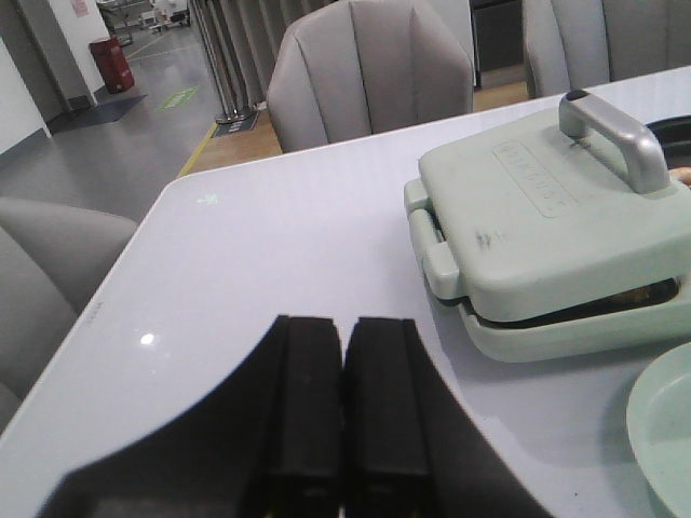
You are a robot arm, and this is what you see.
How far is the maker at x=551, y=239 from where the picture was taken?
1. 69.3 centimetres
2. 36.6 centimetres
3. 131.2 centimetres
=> 2.
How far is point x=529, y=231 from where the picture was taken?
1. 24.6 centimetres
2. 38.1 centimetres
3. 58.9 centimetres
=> 2.
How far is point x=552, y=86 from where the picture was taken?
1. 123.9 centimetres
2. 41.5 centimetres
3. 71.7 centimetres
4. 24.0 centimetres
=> 1.
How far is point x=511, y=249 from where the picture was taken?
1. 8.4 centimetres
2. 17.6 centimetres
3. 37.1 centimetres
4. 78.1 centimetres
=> 3.
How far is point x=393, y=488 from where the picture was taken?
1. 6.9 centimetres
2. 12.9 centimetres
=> 1.
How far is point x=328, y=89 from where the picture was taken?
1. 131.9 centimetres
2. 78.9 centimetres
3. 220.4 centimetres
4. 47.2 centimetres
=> 1.
